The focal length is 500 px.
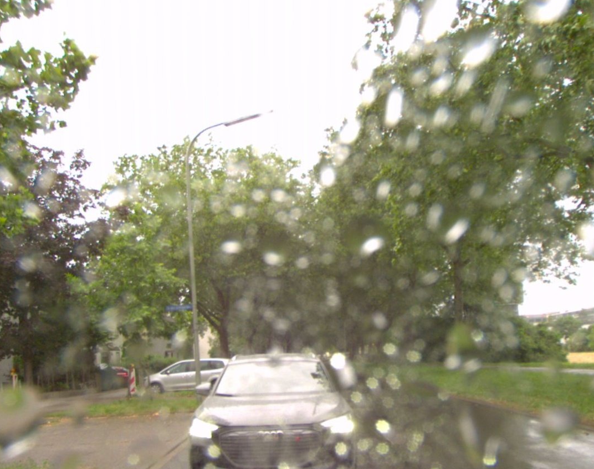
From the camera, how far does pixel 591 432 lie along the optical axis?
349 inches

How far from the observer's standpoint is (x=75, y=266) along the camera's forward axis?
22.9 m

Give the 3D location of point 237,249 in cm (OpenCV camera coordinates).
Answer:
(-366, 105, 3150)

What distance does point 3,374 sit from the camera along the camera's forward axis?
26.4 meters

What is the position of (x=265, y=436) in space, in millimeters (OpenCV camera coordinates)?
(-324, 1975, 4676)

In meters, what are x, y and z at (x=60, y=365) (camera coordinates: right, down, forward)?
(-11.27, 6.12, 23.07)

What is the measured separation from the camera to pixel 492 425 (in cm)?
1065

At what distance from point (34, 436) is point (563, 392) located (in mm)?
14389

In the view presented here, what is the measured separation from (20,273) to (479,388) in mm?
19558

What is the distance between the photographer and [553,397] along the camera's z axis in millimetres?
12698

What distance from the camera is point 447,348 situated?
55.3 meters

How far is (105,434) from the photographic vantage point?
11.2 m

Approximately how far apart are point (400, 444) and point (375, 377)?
24412 millimetres

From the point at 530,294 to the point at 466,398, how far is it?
28.2 m

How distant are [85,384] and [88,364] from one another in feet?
6.34

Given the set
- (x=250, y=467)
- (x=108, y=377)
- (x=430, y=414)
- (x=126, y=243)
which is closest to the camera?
(x=250, y=467)

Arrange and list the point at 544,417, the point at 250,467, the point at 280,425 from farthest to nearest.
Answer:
the point at 544,417 → the point at 280,425 → the point at 250,467

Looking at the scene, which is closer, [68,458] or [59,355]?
[68,458]

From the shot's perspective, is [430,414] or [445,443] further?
[430,414]

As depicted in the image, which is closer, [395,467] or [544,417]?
[395,467]

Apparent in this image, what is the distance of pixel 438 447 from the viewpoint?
8249mm

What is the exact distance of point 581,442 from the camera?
8.40 metres

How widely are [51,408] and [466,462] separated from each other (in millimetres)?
17210
